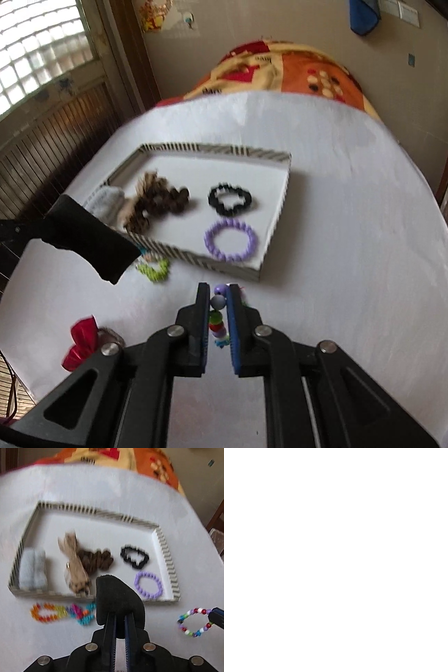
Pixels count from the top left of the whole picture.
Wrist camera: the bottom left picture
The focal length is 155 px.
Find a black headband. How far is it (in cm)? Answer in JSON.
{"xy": [117, 601], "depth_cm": 12.8}
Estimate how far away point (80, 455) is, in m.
0.37
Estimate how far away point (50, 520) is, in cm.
32.4
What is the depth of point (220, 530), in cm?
93.3
